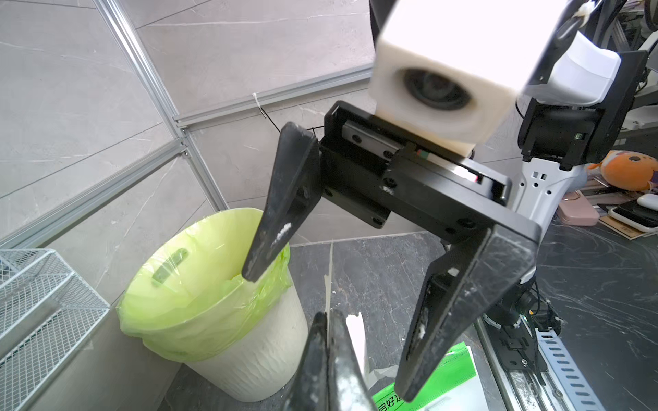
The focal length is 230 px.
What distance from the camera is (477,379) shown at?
0.235 metres

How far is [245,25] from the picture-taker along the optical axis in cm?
55.1

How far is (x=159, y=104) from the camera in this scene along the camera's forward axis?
0.653 m

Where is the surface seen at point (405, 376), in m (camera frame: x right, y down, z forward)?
(0.034, 0.074, 0.101)

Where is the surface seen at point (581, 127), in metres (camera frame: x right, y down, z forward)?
(0.323, -0.082, 0.293)

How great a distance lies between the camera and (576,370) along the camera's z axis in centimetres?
40.0

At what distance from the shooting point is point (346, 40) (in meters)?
0.543

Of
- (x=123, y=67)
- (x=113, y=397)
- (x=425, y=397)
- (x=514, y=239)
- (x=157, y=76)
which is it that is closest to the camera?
(x=514, y=239)

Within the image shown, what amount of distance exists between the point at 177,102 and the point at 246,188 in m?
0.306

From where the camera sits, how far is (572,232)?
24.05 inches

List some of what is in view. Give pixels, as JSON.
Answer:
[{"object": "receipt", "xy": [329, 274]}]

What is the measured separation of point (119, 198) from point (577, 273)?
1.061 metres

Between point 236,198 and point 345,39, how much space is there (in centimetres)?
58.5

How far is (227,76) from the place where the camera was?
2.028ft

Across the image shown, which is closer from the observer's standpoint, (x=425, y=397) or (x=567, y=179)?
(x=425, y=397)

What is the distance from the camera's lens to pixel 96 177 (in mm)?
491

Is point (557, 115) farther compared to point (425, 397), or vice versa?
point (557, 115)

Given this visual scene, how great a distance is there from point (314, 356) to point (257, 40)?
0.662 metres
